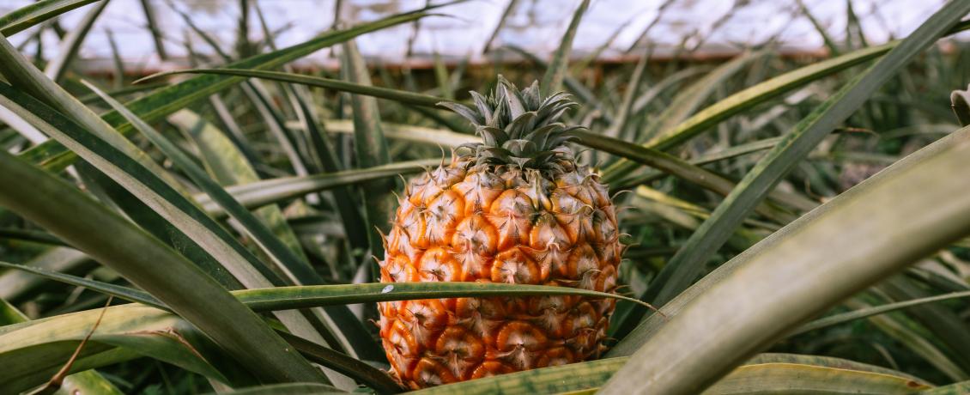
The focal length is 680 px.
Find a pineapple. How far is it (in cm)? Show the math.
Location: (500, 241)
Endpoints: (454, 381), (553, 96)
Size in pixels = sqrt((553 - 454)^2 + (381 - 96)^2) = 302 px
True size ≈ 15.3 cm
Depth = focal length * true size / size in pixels = 680 * 15.3 / 302 = 34.5 cm
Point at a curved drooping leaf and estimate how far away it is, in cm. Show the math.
Location: (214, 84)
Endpoints: (24, 157), (449, 3)
Size in pixels = sqrt((449 - 24)^2 + (157 - 3)^2) = 452 px
True size ≈ 26.7 cm
Depth = focal length * true size / size in pixels = 680 * 26.7 / 452 = 40.2 cm
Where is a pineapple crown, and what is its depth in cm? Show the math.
Location: (519, 127)
Endpoints: (439, 104), (571, 139)
Size in pixels = sqrt((571 - 439)^2 + (139 - 104)^2) = 137 px
True size ≈ 7.5 cm
Depth = focal length * true size / size in pixels = 680 * 7.5 / 137 = 37.2 cm
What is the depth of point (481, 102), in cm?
38.2
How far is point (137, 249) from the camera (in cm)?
20.3
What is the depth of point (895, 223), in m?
0.163
